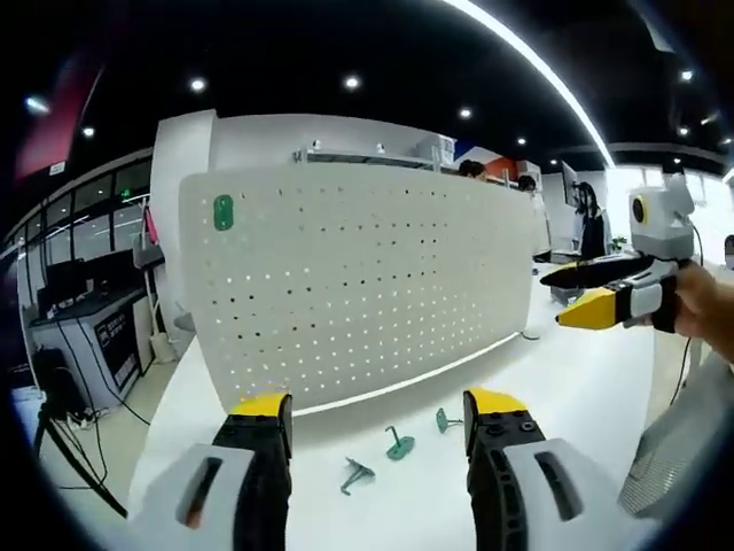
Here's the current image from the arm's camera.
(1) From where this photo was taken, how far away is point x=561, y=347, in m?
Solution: 0.452 meters.
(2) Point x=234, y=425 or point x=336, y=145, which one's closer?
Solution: Point x=234, y=425.
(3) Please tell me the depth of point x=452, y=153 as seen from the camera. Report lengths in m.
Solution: 2.728 meters.
